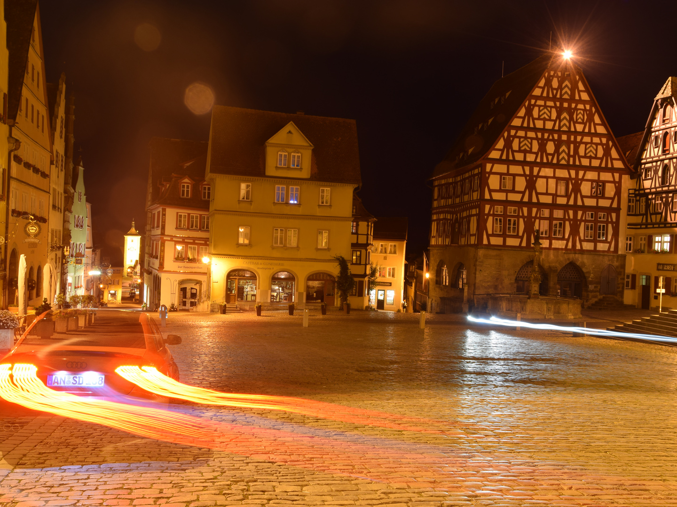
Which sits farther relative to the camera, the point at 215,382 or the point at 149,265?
the point at 149,265

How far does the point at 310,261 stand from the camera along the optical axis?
4234 cm

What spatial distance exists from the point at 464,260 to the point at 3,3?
34008 mm

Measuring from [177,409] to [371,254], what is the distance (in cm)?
5600

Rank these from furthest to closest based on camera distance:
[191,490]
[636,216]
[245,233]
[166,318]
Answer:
1. [636,216]
2. [245,233]
3. [166,318]
4. [191,490]

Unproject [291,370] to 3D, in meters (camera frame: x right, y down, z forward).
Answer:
(-1.01, 2.53, 14.04)

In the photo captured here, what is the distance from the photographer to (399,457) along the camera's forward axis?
23.9 feet

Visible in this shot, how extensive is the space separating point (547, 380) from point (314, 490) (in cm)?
907

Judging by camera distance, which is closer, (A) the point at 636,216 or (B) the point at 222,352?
(B) the point at 222,352

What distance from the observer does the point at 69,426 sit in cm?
801

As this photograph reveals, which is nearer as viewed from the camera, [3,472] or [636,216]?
[3,472]

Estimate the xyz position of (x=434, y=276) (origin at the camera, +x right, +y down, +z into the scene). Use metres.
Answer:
(8.24, 1.96, 55.91)

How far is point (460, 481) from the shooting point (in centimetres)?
647

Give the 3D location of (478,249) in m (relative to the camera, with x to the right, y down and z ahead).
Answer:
(9.96, -0.32, 46.11)

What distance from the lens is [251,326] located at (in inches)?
1057

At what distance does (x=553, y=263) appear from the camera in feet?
155

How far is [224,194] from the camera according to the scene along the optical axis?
4159cm

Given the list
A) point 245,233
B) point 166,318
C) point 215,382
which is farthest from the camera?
point 245,233

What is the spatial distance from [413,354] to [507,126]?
31469 mm

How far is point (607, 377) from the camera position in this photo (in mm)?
14527

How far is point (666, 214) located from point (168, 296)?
36.9m

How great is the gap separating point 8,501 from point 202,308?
38.6 meters

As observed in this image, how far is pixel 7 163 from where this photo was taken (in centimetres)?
2722
